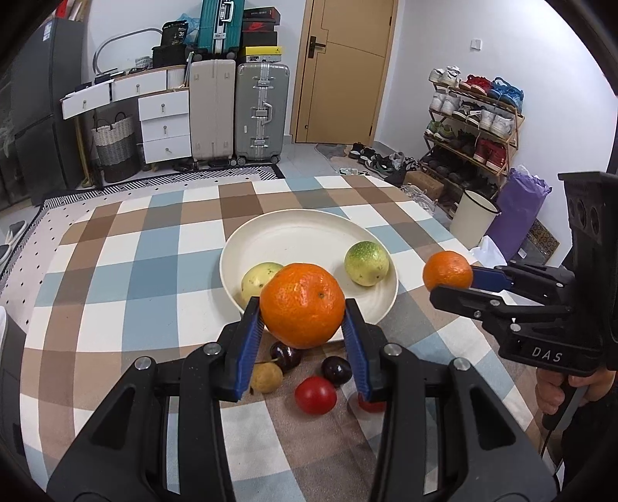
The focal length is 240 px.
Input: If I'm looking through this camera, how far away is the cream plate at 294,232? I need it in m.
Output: Its depth is about 0.37 meters.
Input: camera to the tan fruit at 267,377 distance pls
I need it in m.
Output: 0.18 meters.
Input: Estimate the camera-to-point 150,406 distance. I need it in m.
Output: Around 0.05 meters.
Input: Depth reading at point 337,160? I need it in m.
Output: I'd say 2.41 meters.
